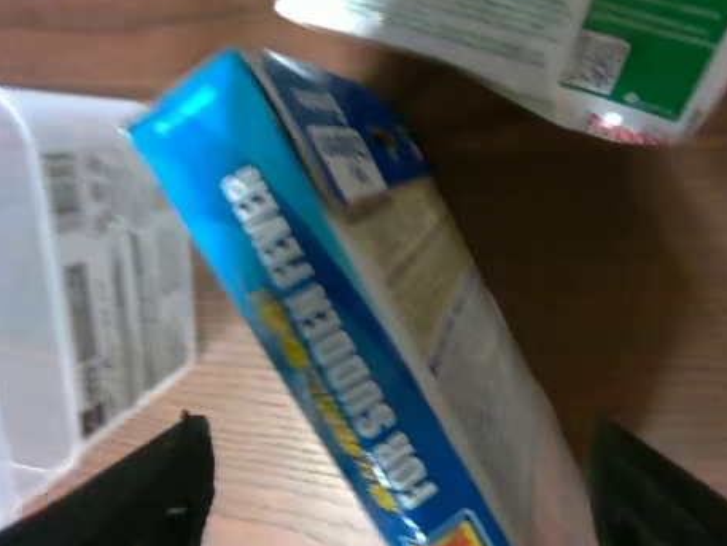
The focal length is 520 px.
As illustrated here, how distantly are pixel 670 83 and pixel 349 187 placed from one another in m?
0.108

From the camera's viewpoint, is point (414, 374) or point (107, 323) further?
point (107, 323)

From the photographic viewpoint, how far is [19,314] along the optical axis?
5.49 inches

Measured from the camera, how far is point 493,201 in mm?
168

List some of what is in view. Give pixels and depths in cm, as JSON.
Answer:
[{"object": "packet", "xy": [563, 35], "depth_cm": 14.8}, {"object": "blue box", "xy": [374, 327], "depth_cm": 8.6}]

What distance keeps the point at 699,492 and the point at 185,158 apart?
0.285ft

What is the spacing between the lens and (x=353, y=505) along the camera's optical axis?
0.219 m

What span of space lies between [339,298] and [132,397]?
13.5cm

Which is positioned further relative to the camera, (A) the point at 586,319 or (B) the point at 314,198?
(A) the point at 586,319

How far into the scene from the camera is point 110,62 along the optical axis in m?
0.201

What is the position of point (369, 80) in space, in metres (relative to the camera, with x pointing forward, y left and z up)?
(0.171, -0.002, 0.064)

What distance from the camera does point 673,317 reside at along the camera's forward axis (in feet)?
0.520

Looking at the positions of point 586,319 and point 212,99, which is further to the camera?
point 586,319

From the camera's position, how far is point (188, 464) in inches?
3.46

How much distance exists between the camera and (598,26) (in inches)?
5.65

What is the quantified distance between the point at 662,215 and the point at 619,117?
0.033 meters

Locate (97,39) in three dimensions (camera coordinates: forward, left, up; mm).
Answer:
(200, 100, 88)

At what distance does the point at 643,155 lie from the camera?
0.491 ft
